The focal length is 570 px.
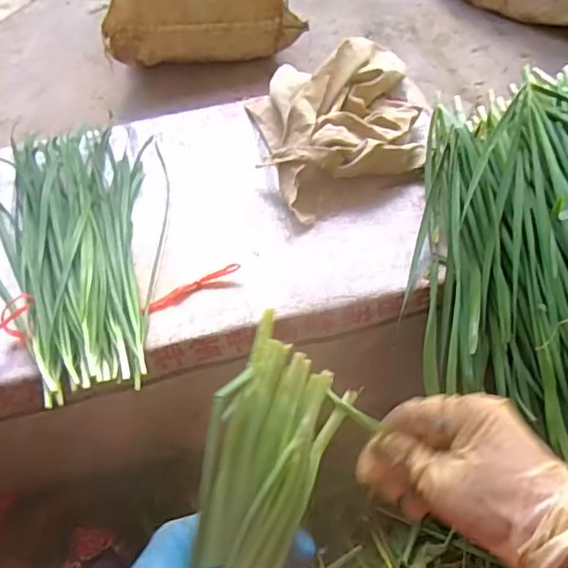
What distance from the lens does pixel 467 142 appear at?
1.830 feet

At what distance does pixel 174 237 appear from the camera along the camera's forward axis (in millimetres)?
596

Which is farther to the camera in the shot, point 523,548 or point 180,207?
point 180,207

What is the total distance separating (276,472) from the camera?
29.5 cm

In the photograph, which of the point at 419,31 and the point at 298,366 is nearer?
the point at 298,366

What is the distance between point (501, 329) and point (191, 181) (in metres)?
0.36

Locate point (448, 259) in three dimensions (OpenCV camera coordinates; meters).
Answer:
(0.156, -0.023, 0.537)

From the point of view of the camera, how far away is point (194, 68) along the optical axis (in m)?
1.25

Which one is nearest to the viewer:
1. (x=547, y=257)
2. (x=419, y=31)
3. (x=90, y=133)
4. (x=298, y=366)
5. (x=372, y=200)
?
(x=298, y=366)

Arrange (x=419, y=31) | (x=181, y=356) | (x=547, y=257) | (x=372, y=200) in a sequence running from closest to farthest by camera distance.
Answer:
(x=547, y=257)
(x=181, y=356)
(x=372, y=200)
(x=419, y=31)

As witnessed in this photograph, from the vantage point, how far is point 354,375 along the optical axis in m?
0.65

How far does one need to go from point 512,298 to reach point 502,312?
0.051ft

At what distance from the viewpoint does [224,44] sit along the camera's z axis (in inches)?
45.77

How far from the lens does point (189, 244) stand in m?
0.59

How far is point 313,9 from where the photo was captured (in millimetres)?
1320

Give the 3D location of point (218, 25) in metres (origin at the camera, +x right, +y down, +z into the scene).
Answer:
(-0.126, -0.498, 1.130)

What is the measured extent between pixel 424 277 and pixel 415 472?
0.900 ft

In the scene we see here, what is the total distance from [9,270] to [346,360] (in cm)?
36.3

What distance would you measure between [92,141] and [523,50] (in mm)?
908

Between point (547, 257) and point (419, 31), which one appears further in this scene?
point (419, 31)

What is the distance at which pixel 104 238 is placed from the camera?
1.899 feet

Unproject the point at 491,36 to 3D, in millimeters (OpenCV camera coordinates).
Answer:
(438, -521, 1218)

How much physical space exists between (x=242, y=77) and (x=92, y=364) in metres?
0.92
